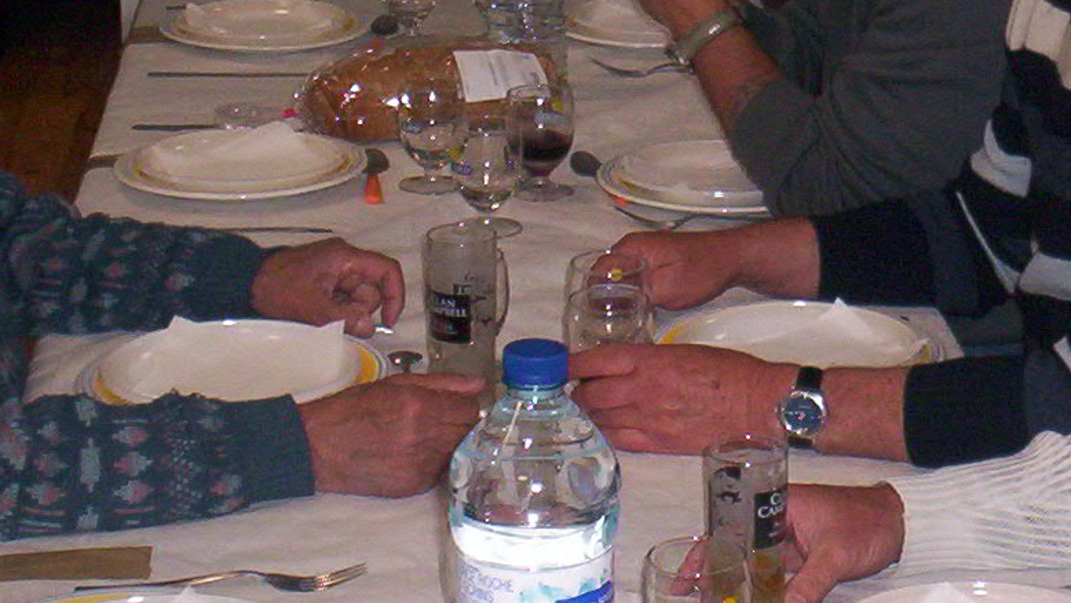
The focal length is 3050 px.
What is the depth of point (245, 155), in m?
2.950
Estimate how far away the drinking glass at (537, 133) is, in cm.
293.1
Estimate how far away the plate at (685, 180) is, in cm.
295.5
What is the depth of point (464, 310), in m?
2.380
